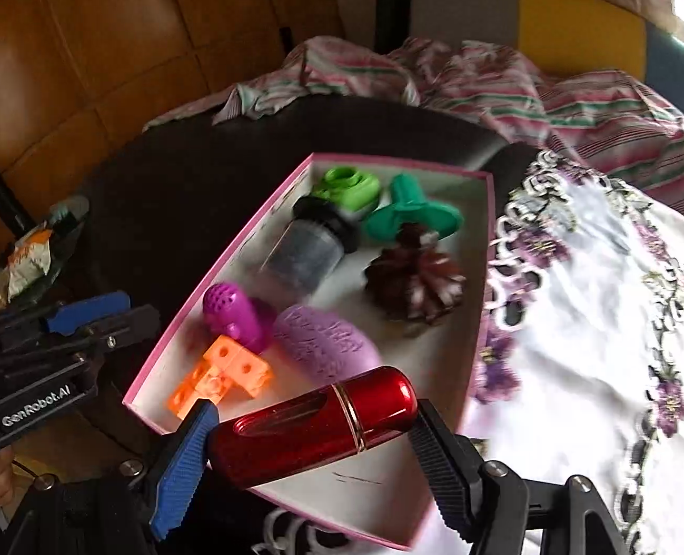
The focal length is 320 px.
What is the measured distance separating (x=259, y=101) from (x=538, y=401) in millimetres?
651

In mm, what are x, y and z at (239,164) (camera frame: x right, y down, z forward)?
(-141, -163, 425)

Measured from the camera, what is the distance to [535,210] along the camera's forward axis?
284mm

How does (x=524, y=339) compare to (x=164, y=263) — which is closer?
(x=524, y=339)

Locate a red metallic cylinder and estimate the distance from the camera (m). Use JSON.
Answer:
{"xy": [314, 434], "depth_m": 0.092}

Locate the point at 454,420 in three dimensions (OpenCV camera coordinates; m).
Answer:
(0.059, 0.071, 0.148)

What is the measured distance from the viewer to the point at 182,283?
0.278 metres

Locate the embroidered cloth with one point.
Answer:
(609,315)

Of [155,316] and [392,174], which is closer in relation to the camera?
[155,316]

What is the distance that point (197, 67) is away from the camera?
2.801 feet

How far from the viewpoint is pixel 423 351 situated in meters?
0.195

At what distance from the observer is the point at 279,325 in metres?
0.192

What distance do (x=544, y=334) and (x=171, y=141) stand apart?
73.0 cm

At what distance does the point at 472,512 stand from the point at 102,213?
23.52 inches

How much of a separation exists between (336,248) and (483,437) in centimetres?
15.2

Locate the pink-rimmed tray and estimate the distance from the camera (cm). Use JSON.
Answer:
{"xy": [486, 242], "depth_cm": 21.8}

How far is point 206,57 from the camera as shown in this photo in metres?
0.858

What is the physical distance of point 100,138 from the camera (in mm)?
711

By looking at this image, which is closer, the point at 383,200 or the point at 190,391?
the point at 190,391

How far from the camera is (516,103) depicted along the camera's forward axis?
0.504 meters
